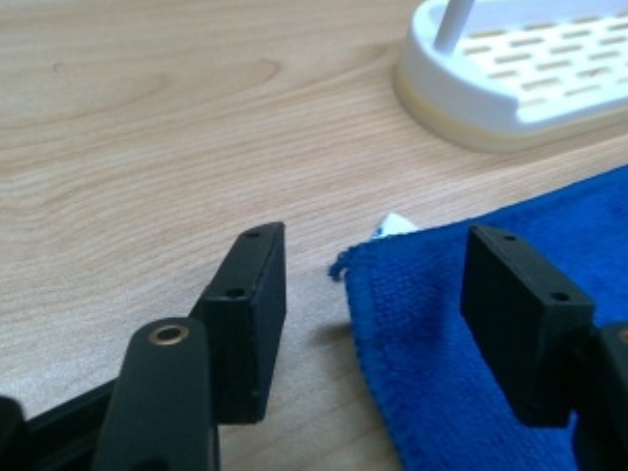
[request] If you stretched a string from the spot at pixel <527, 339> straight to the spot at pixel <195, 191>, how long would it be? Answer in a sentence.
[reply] It's about 10.0 cm.
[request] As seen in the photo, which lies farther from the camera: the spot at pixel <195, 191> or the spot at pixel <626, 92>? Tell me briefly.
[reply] Farther: the spot at pixel <626, 92>
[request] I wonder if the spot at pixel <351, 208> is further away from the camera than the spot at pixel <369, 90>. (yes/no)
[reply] no
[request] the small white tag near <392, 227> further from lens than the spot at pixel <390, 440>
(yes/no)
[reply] yes
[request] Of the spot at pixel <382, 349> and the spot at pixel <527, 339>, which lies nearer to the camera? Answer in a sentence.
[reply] It's the spot at pixel <527, 339>.
